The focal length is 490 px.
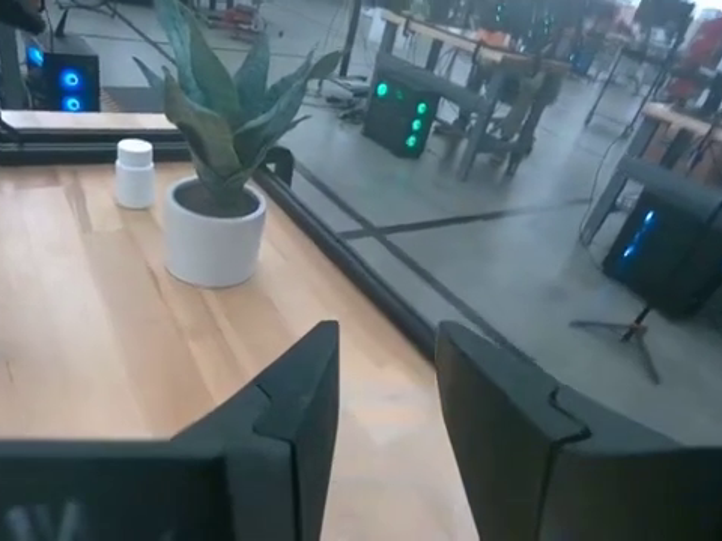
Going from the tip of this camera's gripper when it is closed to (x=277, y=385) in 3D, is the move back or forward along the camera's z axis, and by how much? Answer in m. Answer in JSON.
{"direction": "back", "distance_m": 0.037}

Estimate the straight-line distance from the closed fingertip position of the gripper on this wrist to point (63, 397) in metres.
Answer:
0.305

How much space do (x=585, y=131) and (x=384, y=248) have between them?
9.032ft

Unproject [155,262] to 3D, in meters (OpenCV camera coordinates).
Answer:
(-0.203, -0.008, 0.471)

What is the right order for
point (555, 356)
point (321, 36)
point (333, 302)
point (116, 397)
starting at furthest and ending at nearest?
point (321, 36) > point (555, 356) > point (333, 302) > point (116, 397)

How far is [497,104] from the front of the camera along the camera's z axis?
3668 mm

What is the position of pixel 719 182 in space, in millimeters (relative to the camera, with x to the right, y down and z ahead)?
(2042, -502, 2857)

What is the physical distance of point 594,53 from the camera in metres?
3.913

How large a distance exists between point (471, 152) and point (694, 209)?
156.0cm

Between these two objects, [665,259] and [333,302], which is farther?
[665,259]

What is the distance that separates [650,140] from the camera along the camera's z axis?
3032 millimetres

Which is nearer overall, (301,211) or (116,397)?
(116,397)

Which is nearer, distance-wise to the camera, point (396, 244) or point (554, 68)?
point (396, 244)

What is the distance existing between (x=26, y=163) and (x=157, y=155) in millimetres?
154

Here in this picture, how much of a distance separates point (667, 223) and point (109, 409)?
2.894m

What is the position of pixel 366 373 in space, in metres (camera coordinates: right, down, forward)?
(0.004, 0.088, 0.419)

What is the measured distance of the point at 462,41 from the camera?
328.5 centimetres

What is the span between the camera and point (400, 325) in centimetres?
47.6

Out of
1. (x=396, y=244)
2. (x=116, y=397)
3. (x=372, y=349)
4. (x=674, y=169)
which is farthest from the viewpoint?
(x=674, y=169)

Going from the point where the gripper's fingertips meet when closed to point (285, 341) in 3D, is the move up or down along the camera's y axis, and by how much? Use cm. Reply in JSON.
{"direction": "down", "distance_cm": 4.4}

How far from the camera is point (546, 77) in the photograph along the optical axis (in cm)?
363.1

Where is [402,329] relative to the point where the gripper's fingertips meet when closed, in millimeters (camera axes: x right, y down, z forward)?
(34, 39, 365)

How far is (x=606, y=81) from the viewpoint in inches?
161.41

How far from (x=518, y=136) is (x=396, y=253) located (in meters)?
1.966

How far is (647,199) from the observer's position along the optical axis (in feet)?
8.791

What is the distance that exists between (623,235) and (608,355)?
3.061 ft

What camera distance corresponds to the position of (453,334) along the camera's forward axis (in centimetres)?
9.7
